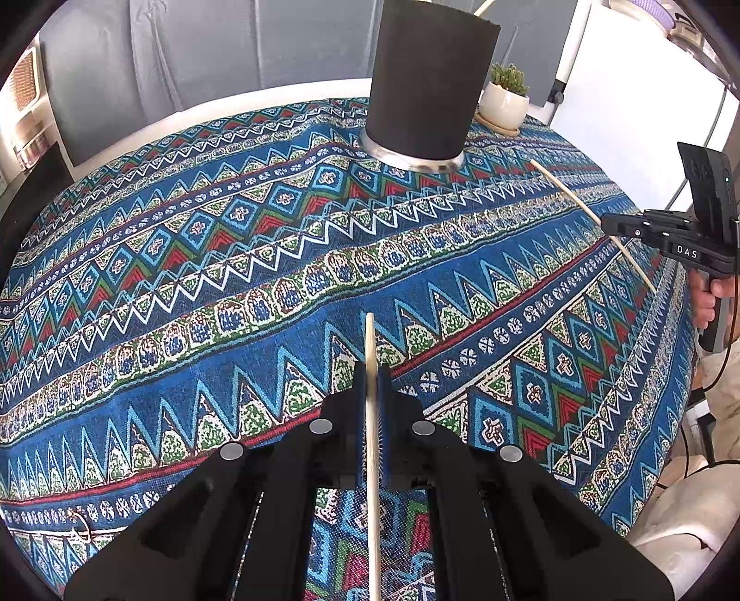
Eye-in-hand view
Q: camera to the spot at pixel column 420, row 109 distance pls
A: 20.3cm.
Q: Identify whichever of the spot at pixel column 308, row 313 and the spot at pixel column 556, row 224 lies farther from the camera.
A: The spot at pixel column 556, row 224.
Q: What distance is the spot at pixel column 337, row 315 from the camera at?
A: 15.6cm.
